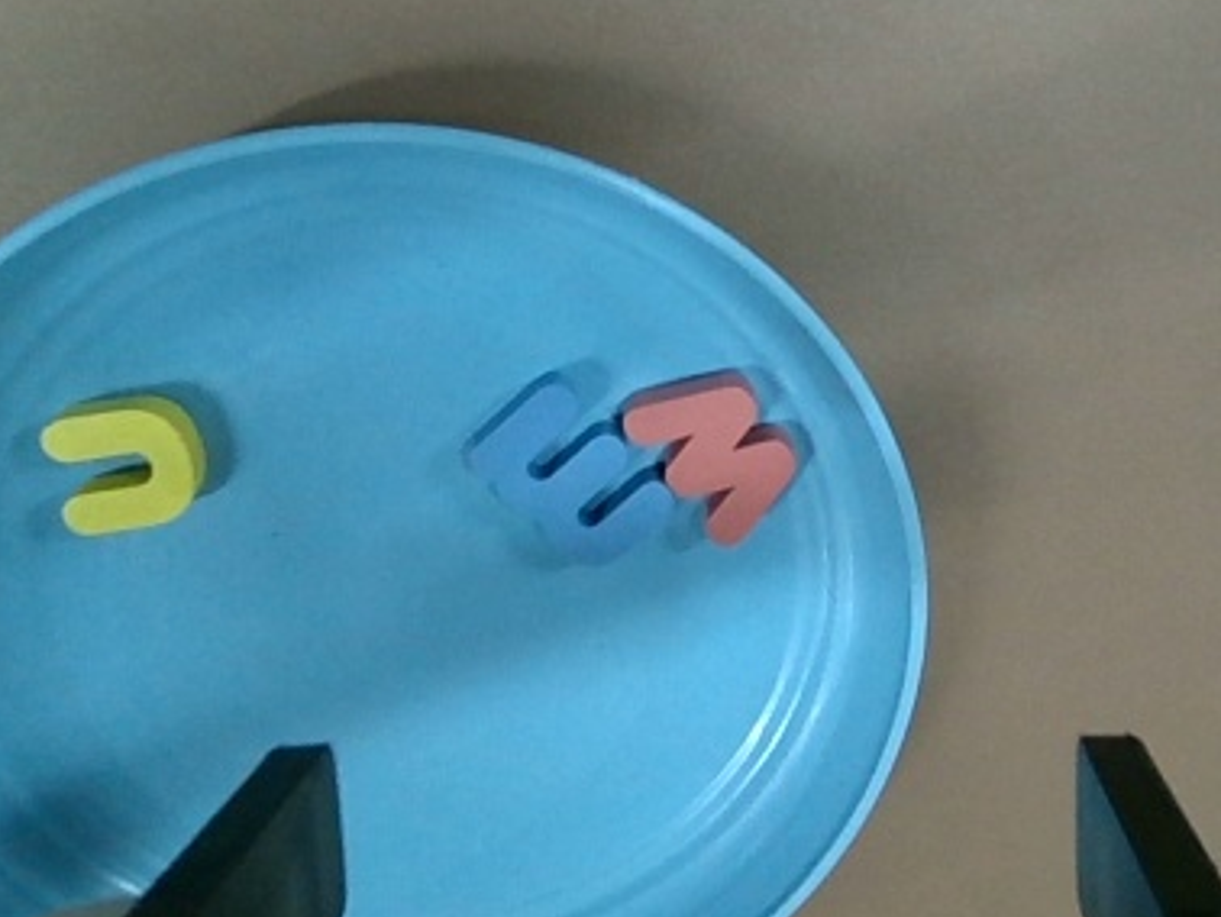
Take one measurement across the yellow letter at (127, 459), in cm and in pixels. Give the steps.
Actual span ≈ 2.4 cm
Edges: (110, 403), (148, 526)
Apparent span = √((148 - 110)² + (526 - 403)²) = 129 px
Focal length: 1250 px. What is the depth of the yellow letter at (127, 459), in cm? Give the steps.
Distance from the camera = focal length · actual span / apparent span = 1250 · 2.4 / 129 = 23.3 cm
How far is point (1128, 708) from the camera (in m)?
0.291
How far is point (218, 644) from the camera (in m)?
0.244
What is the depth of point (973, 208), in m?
0.251
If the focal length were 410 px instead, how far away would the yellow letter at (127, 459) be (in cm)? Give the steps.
Distance from the camera = focal length · actual span / apparent span = 410 · 2.4 / 129 = 7.6 cm
